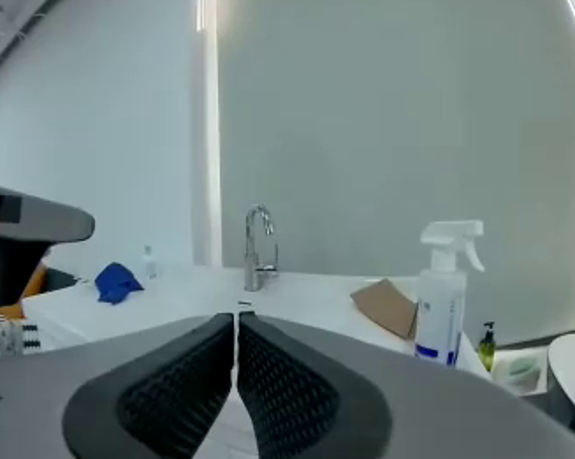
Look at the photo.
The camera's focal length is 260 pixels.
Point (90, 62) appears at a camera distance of 102 centimetres.
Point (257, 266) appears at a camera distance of 78 centimetres.
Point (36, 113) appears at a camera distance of 123 centimetres.
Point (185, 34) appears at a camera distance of 84 centimetres.
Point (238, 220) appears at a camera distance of 105 centimetres.
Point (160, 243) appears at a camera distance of 97 centimetres.
